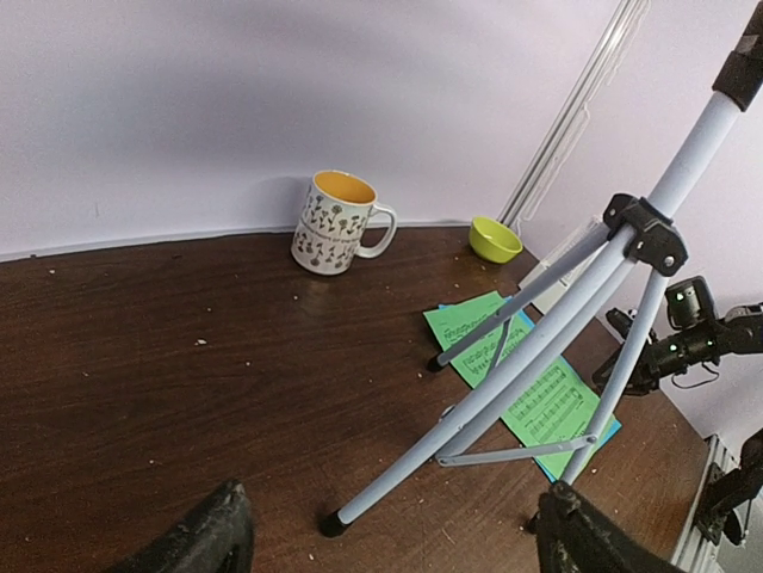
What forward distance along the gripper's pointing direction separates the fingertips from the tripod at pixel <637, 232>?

approximately 12.4 centimetres

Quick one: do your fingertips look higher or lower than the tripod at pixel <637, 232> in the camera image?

lower

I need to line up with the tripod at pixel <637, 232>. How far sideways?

13.0 centimetres to the right

